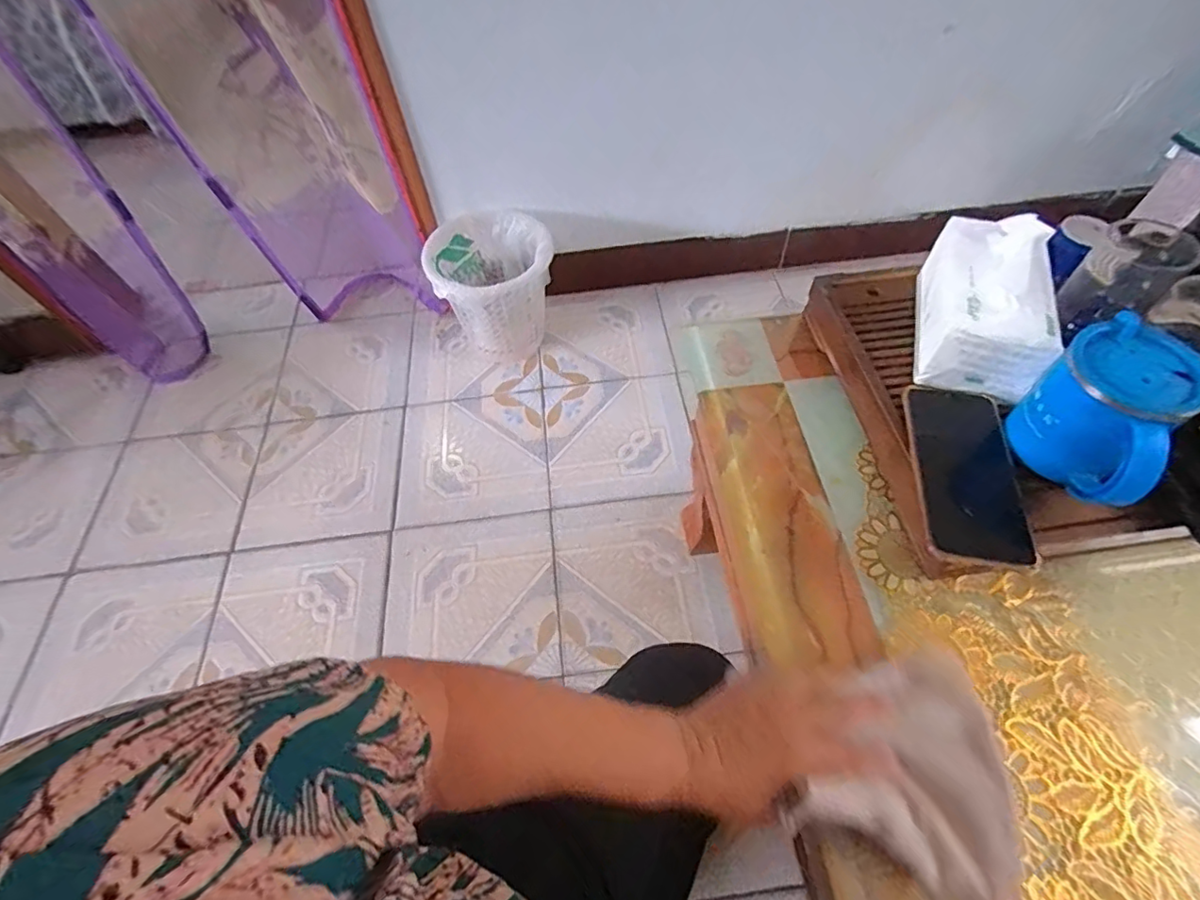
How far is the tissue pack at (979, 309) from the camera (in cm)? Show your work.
Endpoints: (1008, 217), (1010, 405)
Physical size ≈ 16.9 cm
Size in pixels = √((1010 - 1008)² + (405 - 217)²) = 188 px
Focal length ≈ 550 px
Distance = focal length × physical size / size in pixels = 550 × 16.9 / 188 = 49.4 cm
